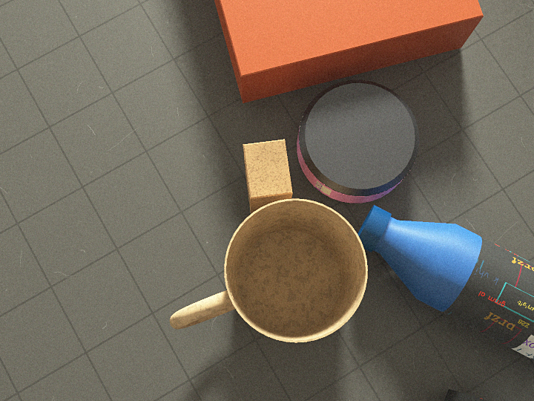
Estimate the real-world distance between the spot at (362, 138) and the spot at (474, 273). 0.118 m.
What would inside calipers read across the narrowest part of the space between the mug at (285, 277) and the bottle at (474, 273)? 0.010 m.
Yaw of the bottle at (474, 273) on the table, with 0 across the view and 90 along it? 28°.
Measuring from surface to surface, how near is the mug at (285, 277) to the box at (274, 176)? 0.006 m.
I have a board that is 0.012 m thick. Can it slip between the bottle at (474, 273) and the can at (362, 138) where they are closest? Nope.
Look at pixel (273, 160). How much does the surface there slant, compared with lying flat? 0°.
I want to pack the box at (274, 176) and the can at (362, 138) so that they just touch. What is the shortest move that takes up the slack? 0.014 m.
